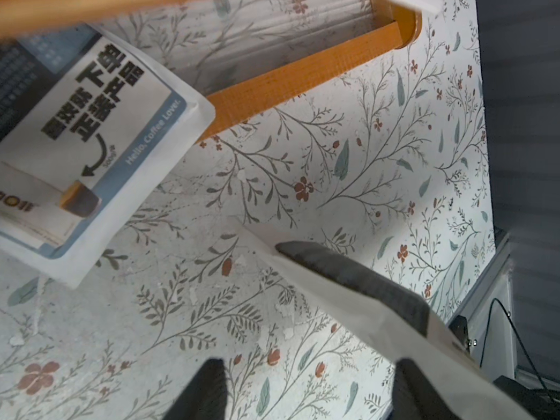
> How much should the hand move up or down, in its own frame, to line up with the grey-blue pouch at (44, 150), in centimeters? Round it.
up 4
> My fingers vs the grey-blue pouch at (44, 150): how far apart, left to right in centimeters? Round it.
left 9
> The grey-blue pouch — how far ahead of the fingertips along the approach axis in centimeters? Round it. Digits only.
5
